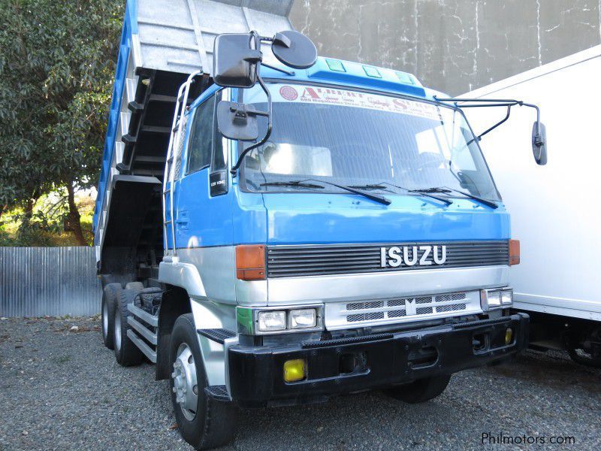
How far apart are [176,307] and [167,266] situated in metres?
0.32

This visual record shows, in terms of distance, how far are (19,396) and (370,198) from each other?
12.2ft

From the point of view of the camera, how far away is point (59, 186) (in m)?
12.3

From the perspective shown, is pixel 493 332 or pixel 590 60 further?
pixel 590 60

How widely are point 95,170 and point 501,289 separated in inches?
390

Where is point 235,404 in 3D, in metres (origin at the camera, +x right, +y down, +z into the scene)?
(-0.38, 1.03, 3.03)

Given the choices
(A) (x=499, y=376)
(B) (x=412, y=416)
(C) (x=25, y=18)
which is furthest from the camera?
(C) (x=25, y=18)

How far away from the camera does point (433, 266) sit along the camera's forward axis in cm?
327

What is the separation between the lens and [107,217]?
576 cm

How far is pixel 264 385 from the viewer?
2.71m

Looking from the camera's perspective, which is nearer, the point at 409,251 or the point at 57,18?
the point at 409,251

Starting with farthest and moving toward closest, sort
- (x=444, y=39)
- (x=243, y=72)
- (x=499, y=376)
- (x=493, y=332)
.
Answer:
(x=444, y=39) → (x=499, y=376) → (x=493, y=332) → (x=243, y=72)

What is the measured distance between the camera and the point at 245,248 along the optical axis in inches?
112

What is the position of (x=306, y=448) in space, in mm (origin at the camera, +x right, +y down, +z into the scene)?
(38, 1509, 3557)

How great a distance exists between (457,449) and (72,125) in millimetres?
9143

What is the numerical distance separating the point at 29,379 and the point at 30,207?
29.1 feet

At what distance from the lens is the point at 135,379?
5215mm

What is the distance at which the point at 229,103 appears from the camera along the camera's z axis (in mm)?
2828

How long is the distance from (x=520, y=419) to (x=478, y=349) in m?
1.12

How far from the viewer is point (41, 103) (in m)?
11.2

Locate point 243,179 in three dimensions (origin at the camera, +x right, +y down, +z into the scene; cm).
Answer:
(-33, -27, 302)

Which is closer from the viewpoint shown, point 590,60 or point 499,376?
point 590,60

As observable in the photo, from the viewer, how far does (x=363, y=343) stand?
2.88m
